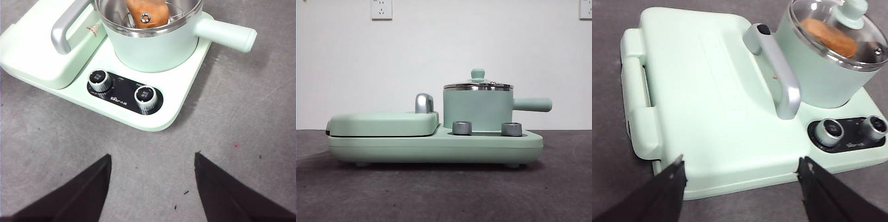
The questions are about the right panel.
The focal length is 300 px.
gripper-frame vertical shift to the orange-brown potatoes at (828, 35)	0.3 centimeters up.
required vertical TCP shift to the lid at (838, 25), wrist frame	1.6 centimeters up.
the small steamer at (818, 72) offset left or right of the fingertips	9.6 centimeters to the right.
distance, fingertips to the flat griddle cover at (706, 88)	22.6 centimeters.
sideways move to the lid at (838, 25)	12.7 centimeters to the right.
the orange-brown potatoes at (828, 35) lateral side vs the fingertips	Right.
